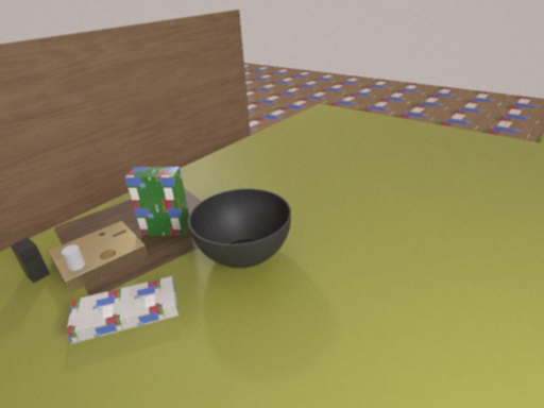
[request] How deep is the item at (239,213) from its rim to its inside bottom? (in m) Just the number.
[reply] 0.073
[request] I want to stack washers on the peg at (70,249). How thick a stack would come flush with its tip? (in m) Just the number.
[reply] 0.030
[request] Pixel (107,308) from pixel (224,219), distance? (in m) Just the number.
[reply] 0.225
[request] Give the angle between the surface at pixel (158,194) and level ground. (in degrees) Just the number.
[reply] 90
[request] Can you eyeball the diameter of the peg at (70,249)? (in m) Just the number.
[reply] 0.023
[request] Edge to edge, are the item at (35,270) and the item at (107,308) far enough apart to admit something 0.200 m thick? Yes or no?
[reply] no
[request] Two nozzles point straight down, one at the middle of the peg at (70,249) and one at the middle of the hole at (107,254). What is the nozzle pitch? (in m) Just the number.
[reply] 0.045
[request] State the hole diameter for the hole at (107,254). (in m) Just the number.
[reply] 0.024
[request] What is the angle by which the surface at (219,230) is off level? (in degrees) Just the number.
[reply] 51
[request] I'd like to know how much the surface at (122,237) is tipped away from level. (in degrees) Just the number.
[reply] 3
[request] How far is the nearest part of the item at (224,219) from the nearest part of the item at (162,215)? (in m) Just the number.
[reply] 0.043
